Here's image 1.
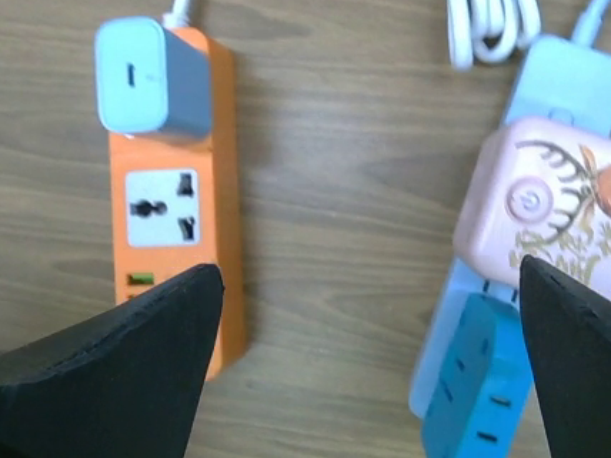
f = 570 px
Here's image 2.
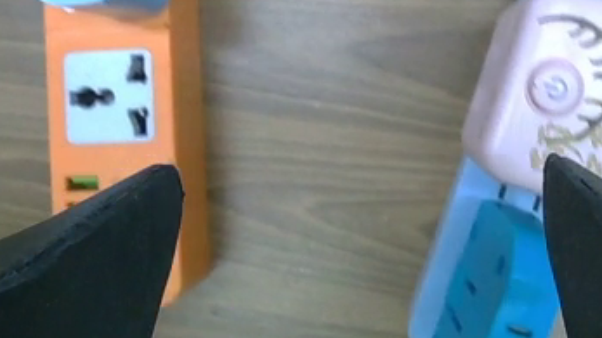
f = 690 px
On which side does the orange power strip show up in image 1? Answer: Left
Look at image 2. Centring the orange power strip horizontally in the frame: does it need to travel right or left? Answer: Right
